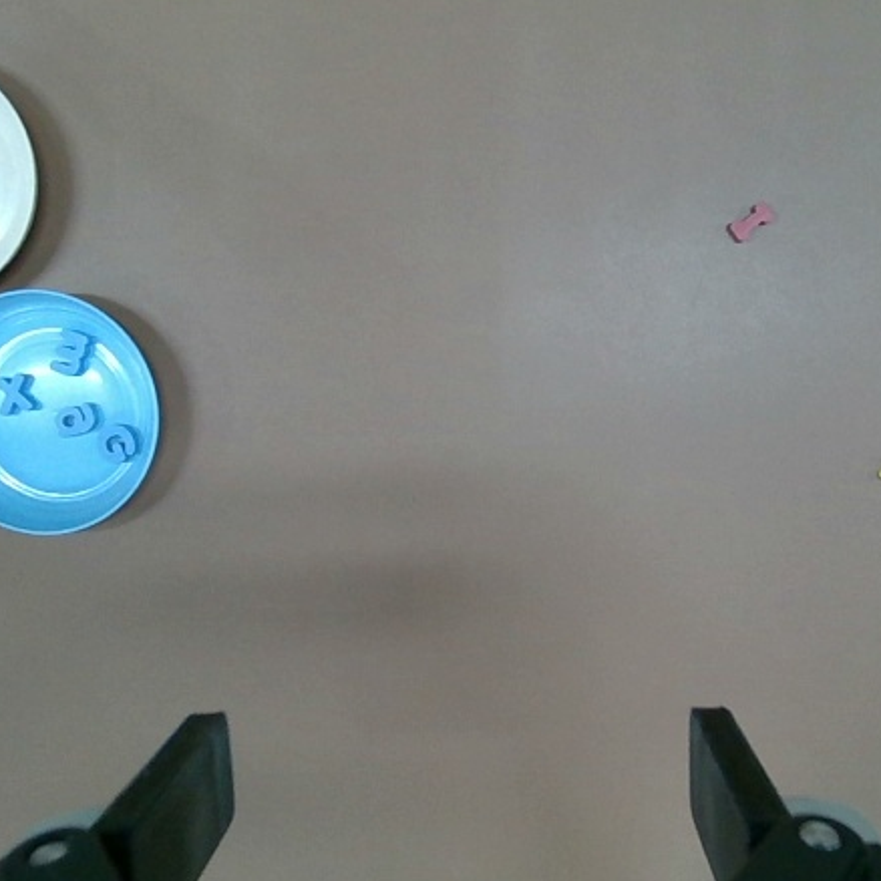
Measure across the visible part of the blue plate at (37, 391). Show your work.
Real span ≈ 19.8 cm
Opposite edges: (39, 290), (39, 534)
Span in the image = 534 - 290 = 244 px
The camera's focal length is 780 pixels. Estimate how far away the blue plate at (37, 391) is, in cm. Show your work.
Distance from the camera = focal length × real span / span in the image = 780 × 19.8 / 244 = 63.3 cm
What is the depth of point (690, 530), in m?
0.63
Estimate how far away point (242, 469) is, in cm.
64.6
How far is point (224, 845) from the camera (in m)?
0.68
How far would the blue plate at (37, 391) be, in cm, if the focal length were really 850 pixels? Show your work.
Distance from the camera = focal length × real span / span in the image = 850 × 19.8 / 244 = 69.0 cm
